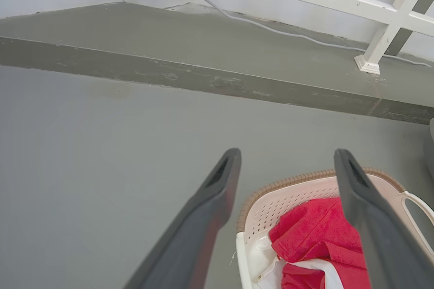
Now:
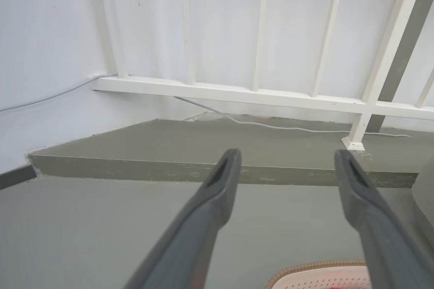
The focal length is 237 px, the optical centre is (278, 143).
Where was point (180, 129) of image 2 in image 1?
[155, 18]
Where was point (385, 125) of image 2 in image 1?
[403, 50]
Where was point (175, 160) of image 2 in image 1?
[145, 56]
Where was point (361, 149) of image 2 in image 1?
[376, 72]
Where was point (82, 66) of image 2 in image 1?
out of view
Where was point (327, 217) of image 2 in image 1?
[327, 145]
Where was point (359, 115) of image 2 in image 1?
[385, 27]
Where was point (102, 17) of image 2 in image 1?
out of view
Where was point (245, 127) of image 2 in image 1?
[238, 27]
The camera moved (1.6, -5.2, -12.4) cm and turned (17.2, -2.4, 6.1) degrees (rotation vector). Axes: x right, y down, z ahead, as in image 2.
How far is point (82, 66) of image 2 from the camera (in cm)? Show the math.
Match in image 1: out of view, so can't triangulate
Depth: about 61.8 cm
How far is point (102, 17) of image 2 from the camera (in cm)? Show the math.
Match in image 1: out of view, so can't triangulate
Depth: about 59.9 cm
